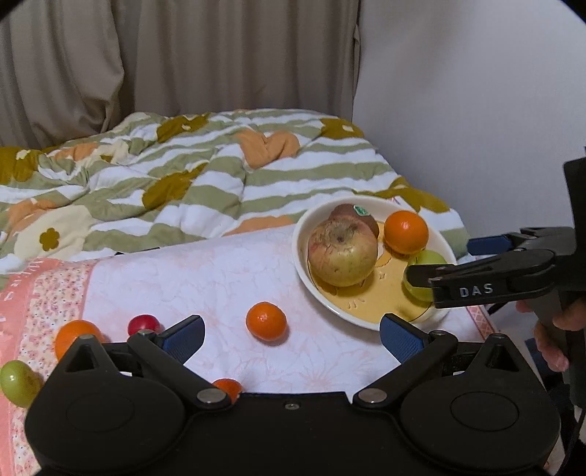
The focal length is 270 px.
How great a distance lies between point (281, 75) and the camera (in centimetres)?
114.5

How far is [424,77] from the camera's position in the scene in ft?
2.37

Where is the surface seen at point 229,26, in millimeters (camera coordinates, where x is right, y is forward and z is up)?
(-280, 870, 1013)

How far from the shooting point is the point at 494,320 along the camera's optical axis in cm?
65.7

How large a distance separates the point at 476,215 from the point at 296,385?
0.77m

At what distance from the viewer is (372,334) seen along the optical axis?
0.26 meters

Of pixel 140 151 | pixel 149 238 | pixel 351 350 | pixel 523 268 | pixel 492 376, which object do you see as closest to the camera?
pixel 492 376

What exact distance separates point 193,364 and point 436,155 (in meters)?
0.93

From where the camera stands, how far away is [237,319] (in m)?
0.26

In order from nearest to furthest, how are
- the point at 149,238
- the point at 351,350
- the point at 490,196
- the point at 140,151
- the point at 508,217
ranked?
the point at 351,350
the point at 149,238
the point at 508,217
the point at 490,196
the point at 140,151

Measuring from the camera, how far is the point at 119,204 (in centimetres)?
61.9

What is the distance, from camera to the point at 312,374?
231 millimetres

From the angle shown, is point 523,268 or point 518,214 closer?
point 523,268

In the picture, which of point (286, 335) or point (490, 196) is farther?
point (490, 196)

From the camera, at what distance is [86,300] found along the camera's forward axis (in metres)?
0.25

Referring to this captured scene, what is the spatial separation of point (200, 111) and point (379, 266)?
4.171 ft

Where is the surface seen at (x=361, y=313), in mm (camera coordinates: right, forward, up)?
(70, 270, -59)

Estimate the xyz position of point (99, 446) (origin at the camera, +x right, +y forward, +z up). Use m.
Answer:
(-0.039, 0.034, -0.039)

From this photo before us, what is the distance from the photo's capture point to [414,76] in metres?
0.76

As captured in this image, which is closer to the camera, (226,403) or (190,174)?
(226,403)

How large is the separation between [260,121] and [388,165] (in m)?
0.55

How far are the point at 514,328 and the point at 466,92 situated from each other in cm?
71.3

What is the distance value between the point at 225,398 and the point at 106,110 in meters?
1.35
